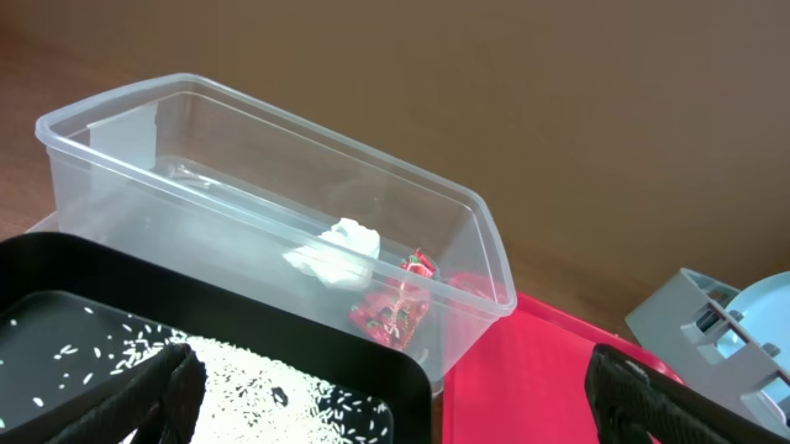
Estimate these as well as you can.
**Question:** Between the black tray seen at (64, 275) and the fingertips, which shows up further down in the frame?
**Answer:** The fingertips.

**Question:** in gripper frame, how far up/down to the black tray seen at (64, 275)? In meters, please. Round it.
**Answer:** Down: 0.07 m.

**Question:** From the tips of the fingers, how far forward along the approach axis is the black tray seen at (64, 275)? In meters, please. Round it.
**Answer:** Approximately 0.14 m.

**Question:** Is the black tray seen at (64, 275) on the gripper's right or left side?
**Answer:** Left.

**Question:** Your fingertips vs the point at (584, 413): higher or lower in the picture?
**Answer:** Higher.

